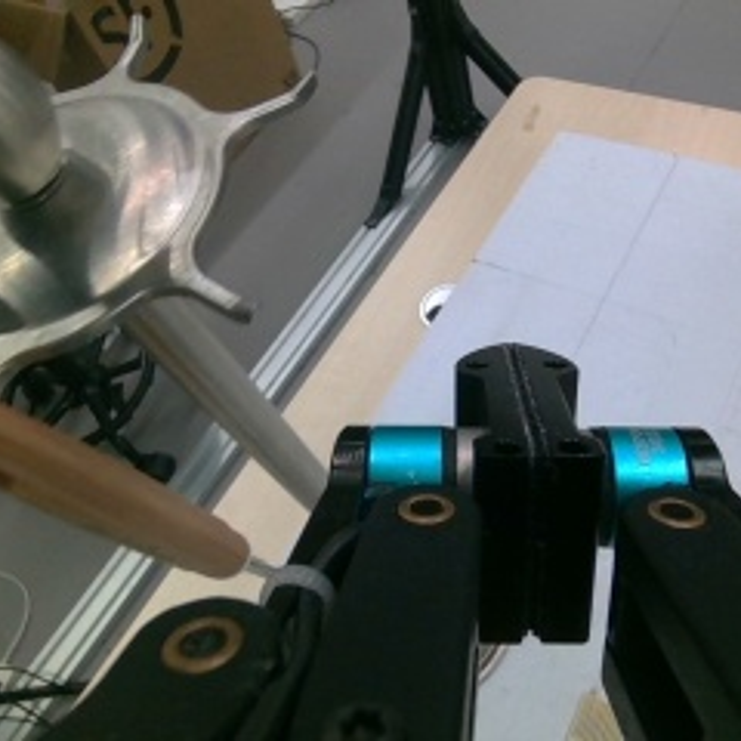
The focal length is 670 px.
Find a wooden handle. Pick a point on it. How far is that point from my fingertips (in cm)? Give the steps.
Where the fingertips would meet: pixel (502, 413), depth ≈ 11.4 cm
Wooden handle: pixel (32, 461), depth ≈ 13.8 cm
Ahead = object depth - fingertip depth = 13.8 - 11.4 = 2.4 cm
Right of the fingertips ≈ -9.5 cm
Down from the fingertips ≈ 1.2 cm
Total distance = √(ahead² + right² + down²) = √(2.4² + (-9.5)² + 1.2²) = 9.9 cm
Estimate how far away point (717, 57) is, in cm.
166.7
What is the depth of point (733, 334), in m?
0.551
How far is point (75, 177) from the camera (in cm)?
15.2
